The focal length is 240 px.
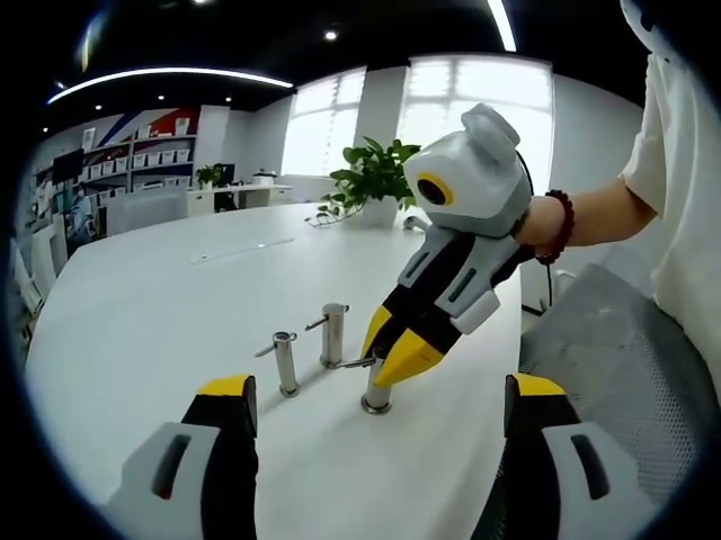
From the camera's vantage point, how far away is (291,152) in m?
3.582

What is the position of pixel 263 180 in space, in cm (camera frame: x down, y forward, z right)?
(-146.5, 320.1, -178.2)

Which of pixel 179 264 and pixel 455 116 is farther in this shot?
pixel 455 116

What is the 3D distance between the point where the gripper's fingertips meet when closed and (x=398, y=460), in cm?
8.3

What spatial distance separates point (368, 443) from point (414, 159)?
207 millimetres

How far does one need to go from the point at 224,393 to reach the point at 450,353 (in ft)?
0.810

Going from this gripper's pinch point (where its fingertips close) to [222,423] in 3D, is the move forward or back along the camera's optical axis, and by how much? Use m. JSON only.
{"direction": "back", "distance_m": 0.056}

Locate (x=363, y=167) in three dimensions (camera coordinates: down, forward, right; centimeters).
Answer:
(-41.3, 84.9, -5.4)

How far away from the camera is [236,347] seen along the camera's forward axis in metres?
0.218

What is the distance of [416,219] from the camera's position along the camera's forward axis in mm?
948

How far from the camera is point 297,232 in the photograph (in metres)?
0.690

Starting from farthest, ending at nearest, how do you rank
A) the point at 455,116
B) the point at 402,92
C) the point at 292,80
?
the point at 292,80
the point at 402,92
the point at 455,116

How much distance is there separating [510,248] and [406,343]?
91 mm

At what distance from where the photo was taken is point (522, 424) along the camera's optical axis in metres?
0.062

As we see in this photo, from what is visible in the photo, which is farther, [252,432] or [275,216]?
[275,216]

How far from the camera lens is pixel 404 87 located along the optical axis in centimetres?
221.1

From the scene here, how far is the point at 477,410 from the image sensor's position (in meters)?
0.186

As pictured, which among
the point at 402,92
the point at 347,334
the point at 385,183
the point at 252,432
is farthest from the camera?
the point at 402,92

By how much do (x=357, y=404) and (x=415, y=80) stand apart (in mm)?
3180

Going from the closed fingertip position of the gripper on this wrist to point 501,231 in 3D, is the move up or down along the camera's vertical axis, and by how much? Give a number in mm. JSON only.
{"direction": "up", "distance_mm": 85}

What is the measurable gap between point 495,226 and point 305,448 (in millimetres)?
201

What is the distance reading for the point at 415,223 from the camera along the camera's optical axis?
95.2 cm

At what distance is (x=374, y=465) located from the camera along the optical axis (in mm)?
131

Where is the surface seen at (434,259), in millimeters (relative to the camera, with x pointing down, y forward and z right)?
(-11, 177, 43)

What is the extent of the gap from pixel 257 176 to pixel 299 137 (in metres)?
0.977

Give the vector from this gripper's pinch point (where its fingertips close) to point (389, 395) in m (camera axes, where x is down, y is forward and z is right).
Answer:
(0.039, 0.059, 0.006)

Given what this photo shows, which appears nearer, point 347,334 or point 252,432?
point 252,432
